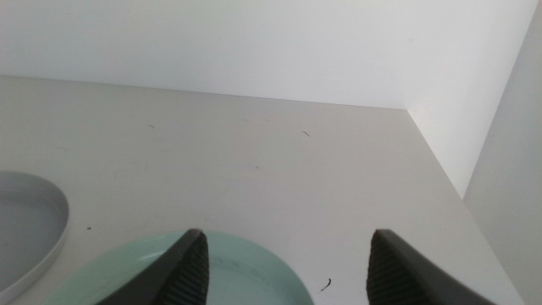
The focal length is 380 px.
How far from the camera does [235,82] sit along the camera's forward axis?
2.001 ft

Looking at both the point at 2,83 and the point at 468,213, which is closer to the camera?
the point at 468,213

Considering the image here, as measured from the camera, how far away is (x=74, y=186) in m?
0.398

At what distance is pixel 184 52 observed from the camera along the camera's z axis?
0.590 metres

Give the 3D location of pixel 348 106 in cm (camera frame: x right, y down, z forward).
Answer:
(12.5, -7.3, 62.1)

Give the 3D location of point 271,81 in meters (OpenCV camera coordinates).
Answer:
(0.000, -0.110, 0.606)

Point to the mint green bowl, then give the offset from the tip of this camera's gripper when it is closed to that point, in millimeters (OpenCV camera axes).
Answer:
(238, 275), offset (-33, 69, 191)

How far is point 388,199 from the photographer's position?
1.364ft

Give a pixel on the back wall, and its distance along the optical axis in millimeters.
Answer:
[255,42], 575 millimeters

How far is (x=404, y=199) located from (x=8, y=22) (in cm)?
62.0

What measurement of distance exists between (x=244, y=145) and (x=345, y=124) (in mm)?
166

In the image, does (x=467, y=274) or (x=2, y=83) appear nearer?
(x=467, y=274)

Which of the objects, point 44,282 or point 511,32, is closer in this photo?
point 44,282

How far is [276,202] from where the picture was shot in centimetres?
39.8

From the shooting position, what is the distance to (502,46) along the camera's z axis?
561mm

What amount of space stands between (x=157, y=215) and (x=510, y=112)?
522mm

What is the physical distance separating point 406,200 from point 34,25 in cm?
58.6

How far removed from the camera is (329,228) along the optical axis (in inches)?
14.59

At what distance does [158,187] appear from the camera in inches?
16.03
